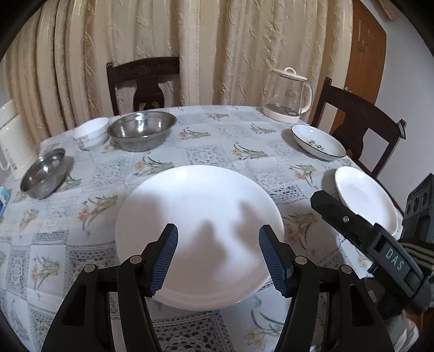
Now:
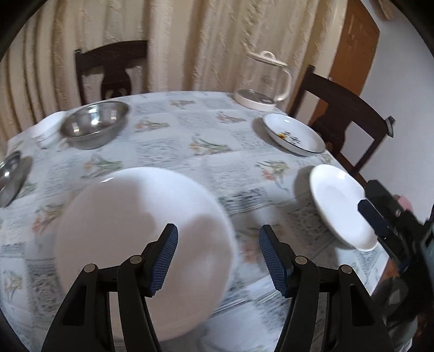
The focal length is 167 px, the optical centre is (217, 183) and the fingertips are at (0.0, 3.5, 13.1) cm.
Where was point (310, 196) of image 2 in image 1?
[336, 192]
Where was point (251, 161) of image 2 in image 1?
[285, 164]
